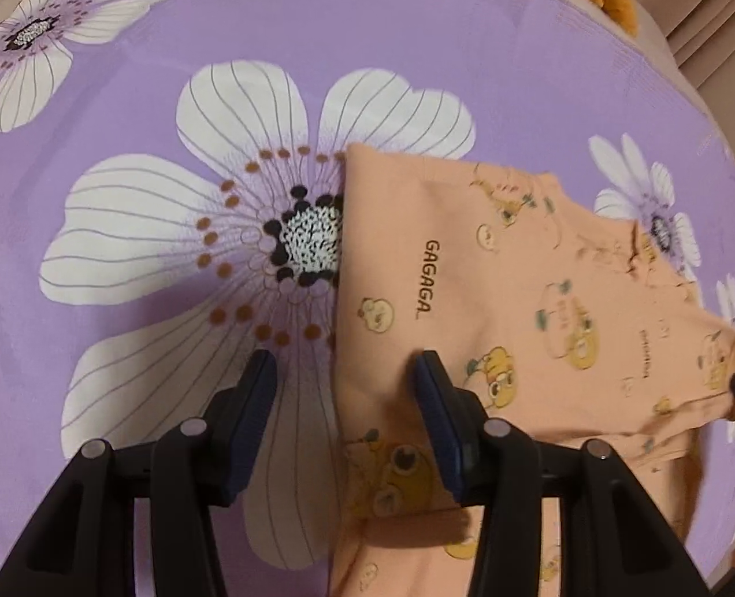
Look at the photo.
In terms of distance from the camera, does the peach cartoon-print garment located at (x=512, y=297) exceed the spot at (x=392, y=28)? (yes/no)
No.

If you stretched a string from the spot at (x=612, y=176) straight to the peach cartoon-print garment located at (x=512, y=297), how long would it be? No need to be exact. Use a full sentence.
In the real scene, the spot at (x=612, y=176) and the peach cartoon-print garment located at (x=512, y=297) are separated by 21 cm, point to point.

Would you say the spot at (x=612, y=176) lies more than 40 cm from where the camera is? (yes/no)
No.

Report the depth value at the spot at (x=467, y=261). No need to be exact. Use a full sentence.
From the viewpoint of this photo, the spot at (x=467, y=261) is 15 cm away.

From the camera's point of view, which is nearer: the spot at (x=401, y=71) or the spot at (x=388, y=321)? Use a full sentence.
Between the spot at (x=401, y=71) and the spot at (x=388, y=321), the one more in the foreground is the spot at (x=388, y=321).

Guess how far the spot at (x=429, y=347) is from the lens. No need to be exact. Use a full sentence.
Measured from the camera, the spot at (x=429, y=347) is 13 cm away.

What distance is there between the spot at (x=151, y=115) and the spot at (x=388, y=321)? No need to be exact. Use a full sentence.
The spot at (x=388, y=321) lies at a distance from the spot at (x=151, y=115) of about 15 cm.

